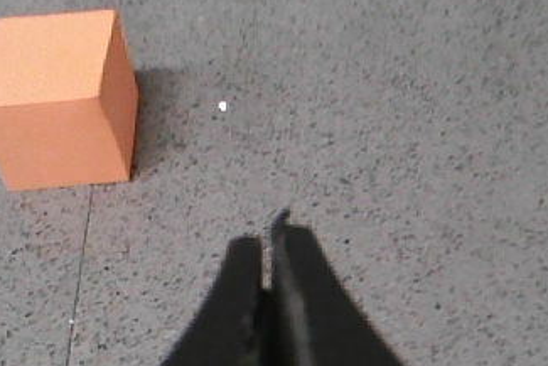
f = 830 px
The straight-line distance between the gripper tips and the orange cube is 0.270 m.
